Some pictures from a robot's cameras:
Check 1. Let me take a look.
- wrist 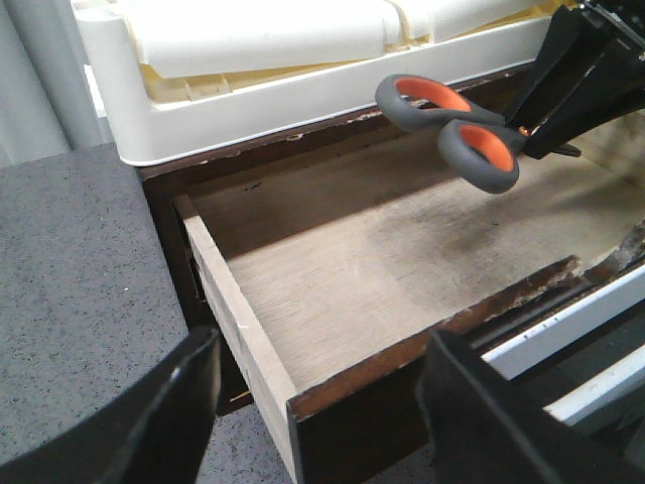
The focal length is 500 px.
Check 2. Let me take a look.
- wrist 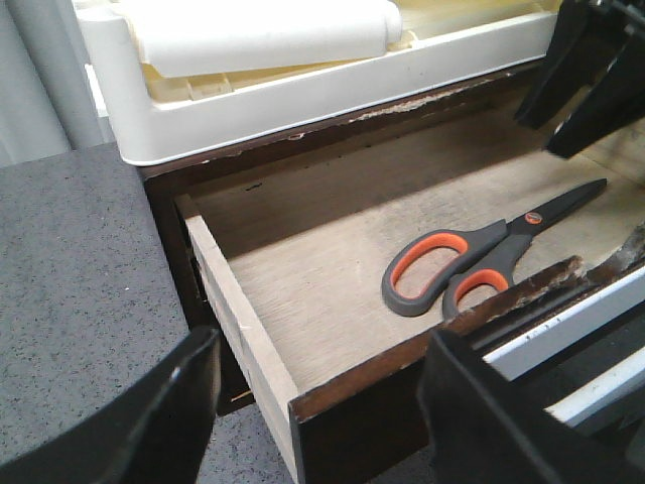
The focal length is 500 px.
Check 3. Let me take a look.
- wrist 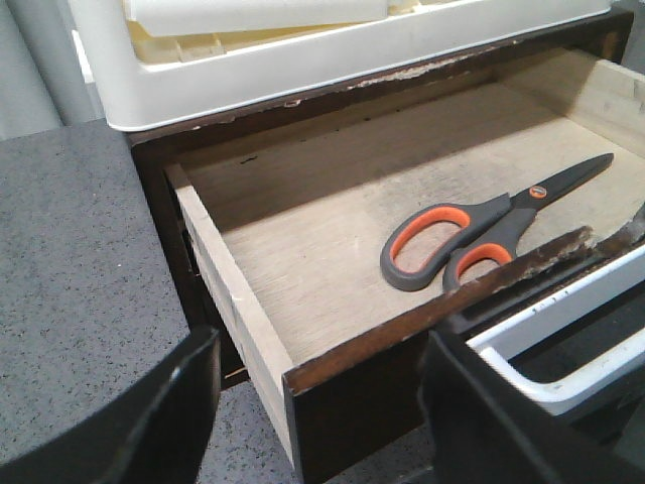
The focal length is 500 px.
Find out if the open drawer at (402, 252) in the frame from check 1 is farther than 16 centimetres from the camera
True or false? True
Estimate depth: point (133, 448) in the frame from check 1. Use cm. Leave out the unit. 6.6
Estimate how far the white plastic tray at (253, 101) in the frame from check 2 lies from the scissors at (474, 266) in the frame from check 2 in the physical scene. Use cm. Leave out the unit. 16.6
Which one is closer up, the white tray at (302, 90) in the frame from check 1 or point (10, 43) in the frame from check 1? white tray at (302, 90) in the frame from check 1
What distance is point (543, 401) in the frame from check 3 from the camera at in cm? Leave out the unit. 17.8
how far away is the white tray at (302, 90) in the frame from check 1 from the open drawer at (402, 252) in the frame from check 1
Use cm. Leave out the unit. 12.9
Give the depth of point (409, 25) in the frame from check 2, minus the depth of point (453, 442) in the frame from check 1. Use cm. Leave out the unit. 19.2
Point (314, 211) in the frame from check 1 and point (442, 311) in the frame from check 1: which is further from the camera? point (314, 211) in the frame from check 1
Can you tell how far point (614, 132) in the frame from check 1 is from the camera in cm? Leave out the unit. 37.5
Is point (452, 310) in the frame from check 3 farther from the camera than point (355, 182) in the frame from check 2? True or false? False
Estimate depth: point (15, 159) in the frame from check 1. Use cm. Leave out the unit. 69.2
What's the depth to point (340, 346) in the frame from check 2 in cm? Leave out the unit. 28.0
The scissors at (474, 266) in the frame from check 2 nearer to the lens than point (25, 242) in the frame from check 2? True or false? True
